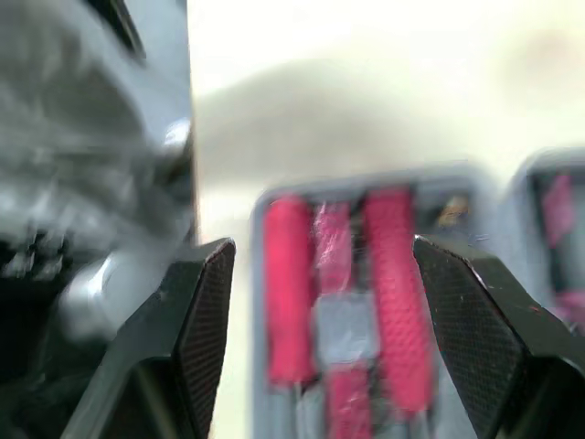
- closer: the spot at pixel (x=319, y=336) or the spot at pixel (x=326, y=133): The spot at pixel (x=319, y=336).
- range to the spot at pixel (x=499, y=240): 16 centimetres.
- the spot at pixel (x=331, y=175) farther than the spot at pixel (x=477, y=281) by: 13 centimetres.
